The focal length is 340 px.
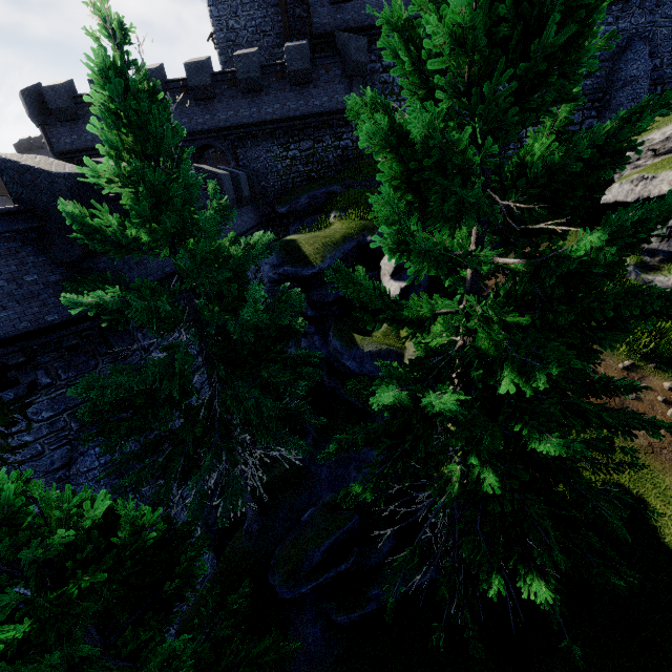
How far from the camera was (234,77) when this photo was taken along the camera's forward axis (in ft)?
66.3

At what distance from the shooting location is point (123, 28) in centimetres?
598

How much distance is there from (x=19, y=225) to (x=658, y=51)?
35.1 m

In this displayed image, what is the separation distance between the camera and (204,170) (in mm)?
15812

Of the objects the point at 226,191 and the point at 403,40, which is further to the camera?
the point at 226,191

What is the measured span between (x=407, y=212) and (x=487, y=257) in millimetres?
1876

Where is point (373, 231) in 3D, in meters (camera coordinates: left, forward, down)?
(-1.75, 15.77, -4.90)

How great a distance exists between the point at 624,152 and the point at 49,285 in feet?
34.6

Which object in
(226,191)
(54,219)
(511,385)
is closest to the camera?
(511,385)

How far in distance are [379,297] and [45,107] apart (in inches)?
1117

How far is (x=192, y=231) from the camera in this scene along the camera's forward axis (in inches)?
248

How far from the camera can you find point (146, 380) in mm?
6617

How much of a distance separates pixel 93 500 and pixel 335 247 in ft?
41.4

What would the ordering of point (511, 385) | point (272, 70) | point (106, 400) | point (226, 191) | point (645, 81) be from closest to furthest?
point (511, 385) < point (106, 400) < point (226, 191) < point (272, 70) < point (645, 81)

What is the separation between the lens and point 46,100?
20.6 meters

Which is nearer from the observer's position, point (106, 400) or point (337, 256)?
point (106, 400)

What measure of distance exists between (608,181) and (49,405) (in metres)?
22.3

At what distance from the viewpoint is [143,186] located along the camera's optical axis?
5.73 metres

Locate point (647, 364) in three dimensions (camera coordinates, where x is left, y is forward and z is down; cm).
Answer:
(-921, 995, 85)

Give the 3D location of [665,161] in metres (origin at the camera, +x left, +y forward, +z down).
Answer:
(-10.52, 10.74, -5.59)

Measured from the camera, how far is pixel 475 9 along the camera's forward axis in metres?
2.85

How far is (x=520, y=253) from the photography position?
4.16 m

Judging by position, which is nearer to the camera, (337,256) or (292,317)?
(292,317)
